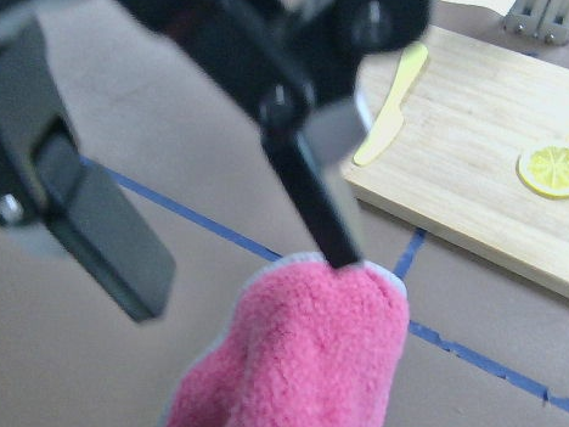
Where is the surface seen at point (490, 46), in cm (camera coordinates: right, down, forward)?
(20.8, -16.8, 59.0)

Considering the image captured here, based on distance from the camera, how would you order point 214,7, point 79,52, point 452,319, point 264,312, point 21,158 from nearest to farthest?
point 214,7, point 21,158, point 264,312, point 452,319, point 79,52

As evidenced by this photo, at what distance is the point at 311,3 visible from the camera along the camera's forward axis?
0.350 ft

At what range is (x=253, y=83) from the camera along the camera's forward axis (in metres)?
0.105

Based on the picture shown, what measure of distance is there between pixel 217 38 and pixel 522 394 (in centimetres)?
36.6

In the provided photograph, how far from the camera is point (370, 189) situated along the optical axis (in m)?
0.477

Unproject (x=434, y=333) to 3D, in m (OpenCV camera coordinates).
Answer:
(0.109, 0.088, 0.411)

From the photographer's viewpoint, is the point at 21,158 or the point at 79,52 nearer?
the point at 21,158

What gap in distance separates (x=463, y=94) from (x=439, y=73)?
0.117 feet

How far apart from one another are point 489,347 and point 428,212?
0.115 m

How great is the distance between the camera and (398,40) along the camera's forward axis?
107mm

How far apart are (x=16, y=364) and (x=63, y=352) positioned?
3.5cm

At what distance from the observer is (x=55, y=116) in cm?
13.3

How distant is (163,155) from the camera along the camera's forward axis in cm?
52.6

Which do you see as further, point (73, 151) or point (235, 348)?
point (235, 348)

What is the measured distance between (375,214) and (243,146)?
0.142 m

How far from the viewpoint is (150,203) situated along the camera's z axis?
0.491 metres

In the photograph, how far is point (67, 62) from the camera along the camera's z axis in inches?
24.29

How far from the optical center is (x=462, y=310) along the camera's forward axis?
42.2 centimetres

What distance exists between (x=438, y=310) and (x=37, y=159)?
353 mm

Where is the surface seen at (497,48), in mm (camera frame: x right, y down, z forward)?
(215, -167, 588)

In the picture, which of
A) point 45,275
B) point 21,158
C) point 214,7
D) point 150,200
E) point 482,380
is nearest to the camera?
point 214,7

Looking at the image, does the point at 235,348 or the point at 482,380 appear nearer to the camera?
the point at 235,348
